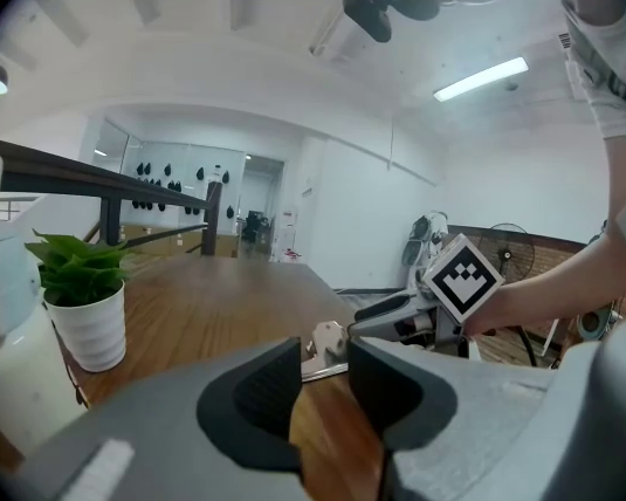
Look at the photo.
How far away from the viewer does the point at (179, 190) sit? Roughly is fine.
It's about 313 cm away.

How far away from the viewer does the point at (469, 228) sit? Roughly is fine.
It's about 233 cm away.

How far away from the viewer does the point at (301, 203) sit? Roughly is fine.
It's about 298 cm away.

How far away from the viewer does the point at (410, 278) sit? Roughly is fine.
It's about 252 cm away.

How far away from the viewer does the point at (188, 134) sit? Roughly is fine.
It's about 292 cm away.

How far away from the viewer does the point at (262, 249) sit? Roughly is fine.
It's about 461 cm away.

